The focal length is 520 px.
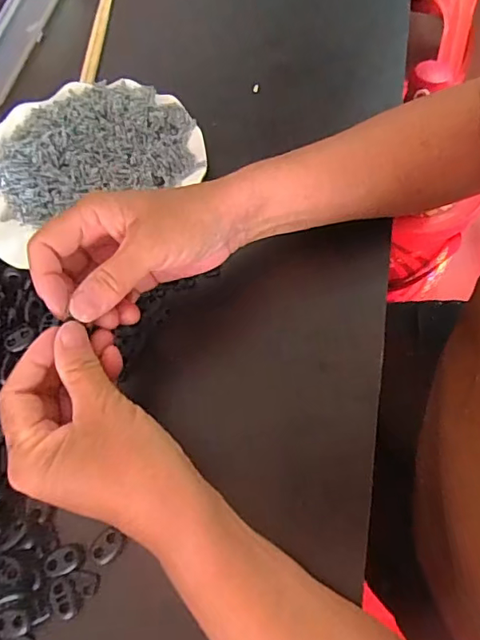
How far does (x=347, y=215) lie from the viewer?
0.358 meters

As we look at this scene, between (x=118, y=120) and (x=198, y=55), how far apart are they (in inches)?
11.69

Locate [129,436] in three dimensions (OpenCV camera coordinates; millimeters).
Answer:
(-55, 58, 275)

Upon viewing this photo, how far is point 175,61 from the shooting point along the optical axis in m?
0.669

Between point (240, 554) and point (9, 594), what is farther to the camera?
point (9, 594)

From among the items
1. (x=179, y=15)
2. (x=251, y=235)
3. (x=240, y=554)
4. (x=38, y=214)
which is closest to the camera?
(x=240, y=554)

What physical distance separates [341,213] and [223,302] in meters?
0.111

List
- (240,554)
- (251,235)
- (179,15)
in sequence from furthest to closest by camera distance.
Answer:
(179,15)
(251,235)
(240,554)

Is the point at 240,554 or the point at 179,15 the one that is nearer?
the point at 240,554

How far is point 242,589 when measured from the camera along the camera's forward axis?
25.0 cm

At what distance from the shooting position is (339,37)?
0.501 meters

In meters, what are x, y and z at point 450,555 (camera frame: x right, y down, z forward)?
(0.144, 0.159, 0.358)

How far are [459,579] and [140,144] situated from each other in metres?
0.387

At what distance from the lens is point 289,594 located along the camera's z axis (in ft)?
0.856

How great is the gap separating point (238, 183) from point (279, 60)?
0.246 meters

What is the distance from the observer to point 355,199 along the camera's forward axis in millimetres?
346

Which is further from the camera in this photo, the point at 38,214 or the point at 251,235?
the point at 38,214

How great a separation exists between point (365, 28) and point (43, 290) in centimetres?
41.7

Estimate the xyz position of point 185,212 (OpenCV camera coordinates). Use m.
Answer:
(-0.031, -0.064, 0.303)

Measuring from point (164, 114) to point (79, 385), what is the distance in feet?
0.804

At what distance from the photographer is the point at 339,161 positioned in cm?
33.3

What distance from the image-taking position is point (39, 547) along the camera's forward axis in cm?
33.0

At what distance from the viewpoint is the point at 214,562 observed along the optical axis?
0.254m
